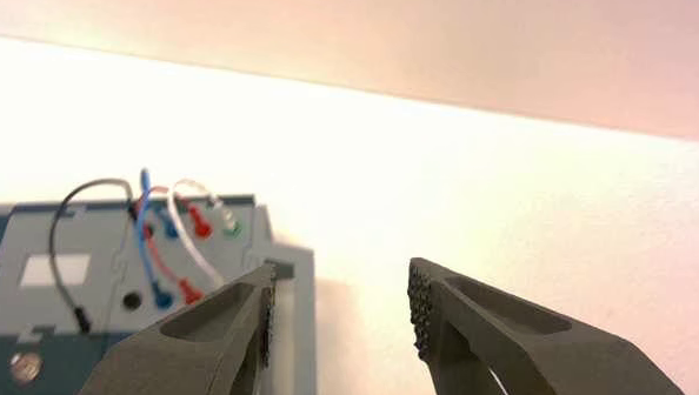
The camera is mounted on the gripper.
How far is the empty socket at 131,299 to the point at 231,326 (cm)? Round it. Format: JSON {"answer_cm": 29}
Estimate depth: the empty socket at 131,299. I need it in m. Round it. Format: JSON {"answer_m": 0.35}
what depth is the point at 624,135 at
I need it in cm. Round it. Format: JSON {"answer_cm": 54}
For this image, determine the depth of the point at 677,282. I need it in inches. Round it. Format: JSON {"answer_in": 18}
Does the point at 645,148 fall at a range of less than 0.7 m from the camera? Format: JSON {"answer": true}
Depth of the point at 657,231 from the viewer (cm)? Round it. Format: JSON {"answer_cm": 48}
